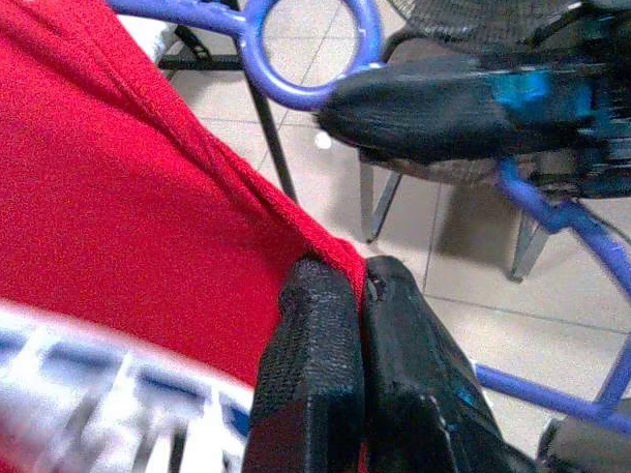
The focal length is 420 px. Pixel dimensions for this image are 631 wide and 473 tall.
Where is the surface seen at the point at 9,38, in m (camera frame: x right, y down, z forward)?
(-0.066, -0.042, 0.090)

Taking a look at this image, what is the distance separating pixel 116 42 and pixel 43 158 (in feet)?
0.112

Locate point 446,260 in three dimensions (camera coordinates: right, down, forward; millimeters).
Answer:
(310, 57, 1000)

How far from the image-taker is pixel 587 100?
0.110 meters

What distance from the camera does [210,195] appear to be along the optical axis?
9.7 centimetres

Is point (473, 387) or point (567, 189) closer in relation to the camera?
point (473, 387)

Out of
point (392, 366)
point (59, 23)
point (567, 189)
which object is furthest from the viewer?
point (567, 189)

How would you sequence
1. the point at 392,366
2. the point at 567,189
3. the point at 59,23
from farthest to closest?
the point at 567,189
the point at 59,23
the point at 392,366

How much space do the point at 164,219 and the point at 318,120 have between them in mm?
50

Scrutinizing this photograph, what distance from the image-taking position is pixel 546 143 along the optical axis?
0.370 ft

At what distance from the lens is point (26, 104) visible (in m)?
0.095

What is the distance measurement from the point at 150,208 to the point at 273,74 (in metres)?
0.050

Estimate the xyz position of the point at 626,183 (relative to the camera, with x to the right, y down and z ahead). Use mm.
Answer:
(88, -15, 119)

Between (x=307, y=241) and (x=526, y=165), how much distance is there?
8.8 cm

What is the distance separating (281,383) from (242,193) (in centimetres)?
4.4

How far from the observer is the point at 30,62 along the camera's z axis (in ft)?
0.301

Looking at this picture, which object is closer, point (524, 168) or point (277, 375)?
point (277, 375)

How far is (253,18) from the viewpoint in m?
0.117

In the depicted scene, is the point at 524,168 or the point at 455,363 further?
the point at 524,168

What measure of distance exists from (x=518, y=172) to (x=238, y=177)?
0.302 ft

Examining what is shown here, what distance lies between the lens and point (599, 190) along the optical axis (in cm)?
12.3

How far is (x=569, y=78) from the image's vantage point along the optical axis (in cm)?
10.9

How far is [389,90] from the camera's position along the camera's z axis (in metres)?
0.113
